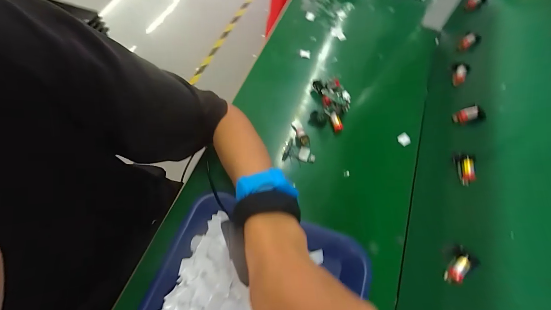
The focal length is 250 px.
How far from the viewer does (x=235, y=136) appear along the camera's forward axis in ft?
1.071

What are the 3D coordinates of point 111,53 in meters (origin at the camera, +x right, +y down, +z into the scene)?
(-0.136, -0.085, 0.204)

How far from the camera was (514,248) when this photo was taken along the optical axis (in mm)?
932

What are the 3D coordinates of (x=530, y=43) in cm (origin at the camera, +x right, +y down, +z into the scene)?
(167.5, -73.1, 161.9)

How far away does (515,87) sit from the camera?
2021mm

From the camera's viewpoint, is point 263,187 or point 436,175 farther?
point 436,175

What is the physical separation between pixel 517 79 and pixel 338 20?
2.050 meters

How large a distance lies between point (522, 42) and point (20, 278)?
2560mm

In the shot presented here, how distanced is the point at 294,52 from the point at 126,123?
342mm

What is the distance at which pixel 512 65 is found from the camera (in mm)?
1756

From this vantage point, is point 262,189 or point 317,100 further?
point 317,100

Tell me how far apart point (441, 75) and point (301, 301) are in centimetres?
58.2

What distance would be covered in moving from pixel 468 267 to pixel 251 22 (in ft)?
5.725

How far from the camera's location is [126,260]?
15.60 inches

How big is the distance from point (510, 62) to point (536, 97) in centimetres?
44.6

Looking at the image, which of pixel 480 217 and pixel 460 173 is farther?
pixel 480 217

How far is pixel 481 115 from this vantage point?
1.475ft

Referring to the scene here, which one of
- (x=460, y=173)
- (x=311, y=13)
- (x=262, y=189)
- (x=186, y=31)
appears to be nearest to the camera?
(x=262, y=189)

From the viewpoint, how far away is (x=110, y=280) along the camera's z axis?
0.376m

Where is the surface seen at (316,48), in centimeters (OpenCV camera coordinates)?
(8.6, -22.5, 51.8)

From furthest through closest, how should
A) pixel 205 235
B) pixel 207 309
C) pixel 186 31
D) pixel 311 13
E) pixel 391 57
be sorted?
pixel 186 31 > pixel 391 57 > pixel 311 13 > pixel 205 235 > pixel 207 309

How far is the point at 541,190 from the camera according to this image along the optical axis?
40.68 inches

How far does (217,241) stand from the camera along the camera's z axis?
342 millimetres
